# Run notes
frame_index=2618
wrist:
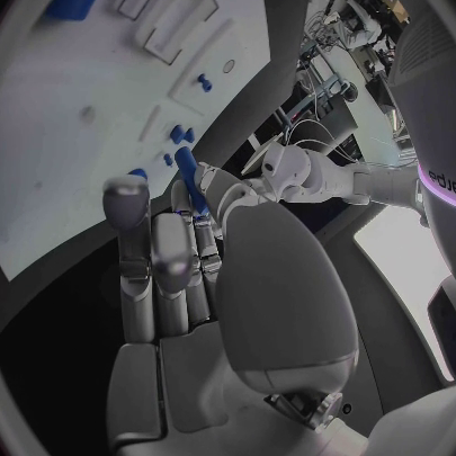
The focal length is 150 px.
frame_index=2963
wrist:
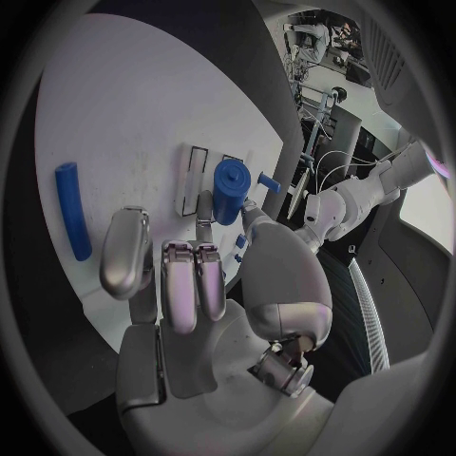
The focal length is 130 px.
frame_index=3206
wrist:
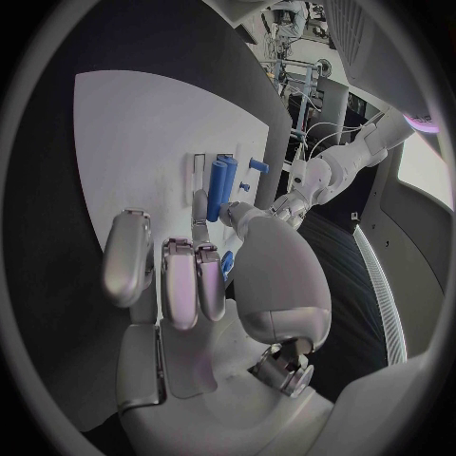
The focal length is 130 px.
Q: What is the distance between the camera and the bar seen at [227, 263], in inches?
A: Approx. 13.9 in
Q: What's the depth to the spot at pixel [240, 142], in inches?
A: Approx. 8.8 in
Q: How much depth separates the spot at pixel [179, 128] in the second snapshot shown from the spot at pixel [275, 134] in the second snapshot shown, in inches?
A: Approx. 5.6 in
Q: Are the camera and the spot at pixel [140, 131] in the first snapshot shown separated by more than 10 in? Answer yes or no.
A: No
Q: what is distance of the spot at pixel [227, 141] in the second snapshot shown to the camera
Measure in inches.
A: Approx. 5.5 in
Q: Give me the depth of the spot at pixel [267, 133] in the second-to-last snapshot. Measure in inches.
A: Approx. 8.0 in
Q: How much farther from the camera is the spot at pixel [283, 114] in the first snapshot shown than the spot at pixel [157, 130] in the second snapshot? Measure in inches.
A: 40.9 in
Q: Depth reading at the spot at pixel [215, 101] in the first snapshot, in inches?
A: Approx. 9.8 in
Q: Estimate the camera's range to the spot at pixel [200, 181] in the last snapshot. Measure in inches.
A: Approx. 6.4 in
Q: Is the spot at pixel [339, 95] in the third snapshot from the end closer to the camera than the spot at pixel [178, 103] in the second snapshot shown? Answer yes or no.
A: No
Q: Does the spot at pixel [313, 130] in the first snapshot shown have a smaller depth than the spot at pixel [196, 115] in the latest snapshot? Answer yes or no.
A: No
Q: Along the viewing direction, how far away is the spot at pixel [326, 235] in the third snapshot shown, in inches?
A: Approx. 70.6 in
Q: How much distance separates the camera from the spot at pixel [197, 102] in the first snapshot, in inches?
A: Approx. 8.5 in
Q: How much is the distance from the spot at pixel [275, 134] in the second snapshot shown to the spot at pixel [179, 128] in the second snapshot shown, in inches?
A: Approx. 8.7 in
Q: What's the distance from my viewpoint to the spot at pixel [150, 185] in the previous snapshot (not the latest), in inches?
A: Approx. 3.7 in
